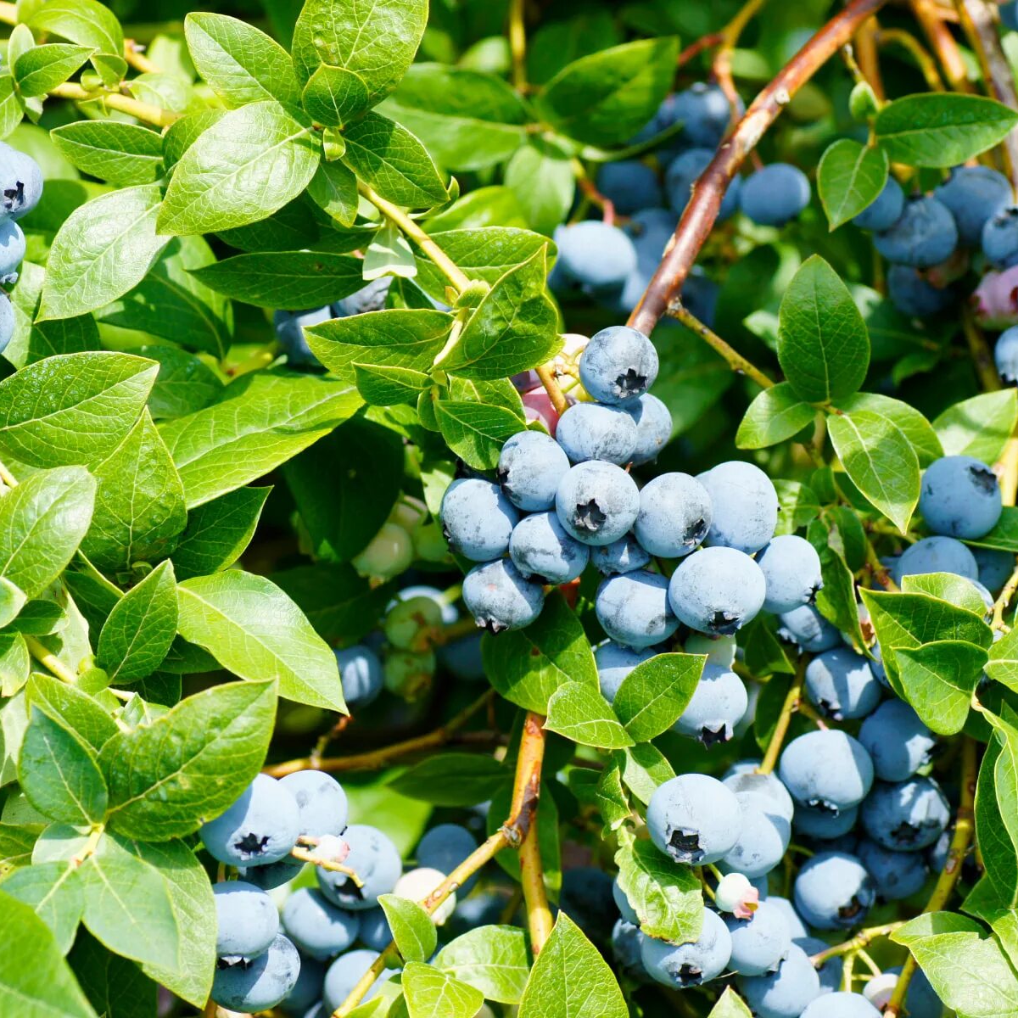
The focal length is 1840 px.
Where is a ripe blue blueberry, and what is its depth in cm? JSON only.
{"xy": [254, 825], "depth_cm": 27.2}
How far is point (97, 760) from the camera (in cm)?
25.8
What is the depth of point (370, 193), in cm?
30.3
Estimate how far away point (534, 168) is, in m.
0.396
